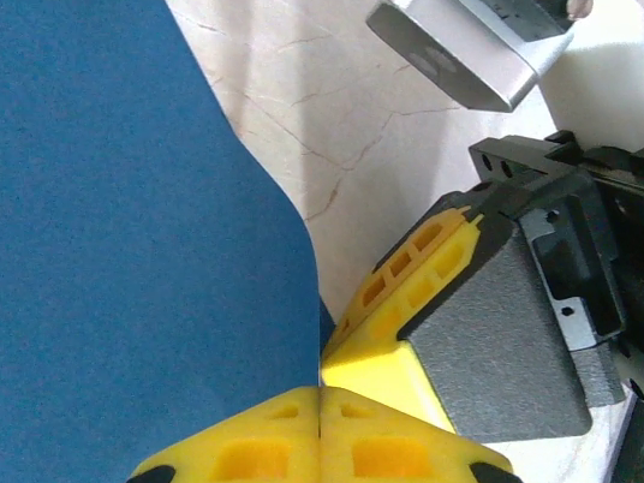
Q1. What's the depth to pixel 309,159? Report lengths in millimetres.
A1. 148 mm

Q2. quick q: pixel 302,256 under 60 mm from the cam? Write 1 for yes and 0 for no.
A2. 0

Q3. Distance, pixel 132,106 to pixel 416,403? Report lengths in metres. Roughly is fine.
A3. 0.10 m

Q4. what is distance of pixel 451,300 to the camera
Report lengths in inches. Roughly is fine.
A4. 4 in

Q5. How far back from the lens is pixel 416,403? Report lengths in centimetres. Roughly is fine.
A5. 12 cm

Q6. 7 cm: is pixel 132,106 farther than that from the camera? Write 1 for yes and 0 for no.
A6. 1

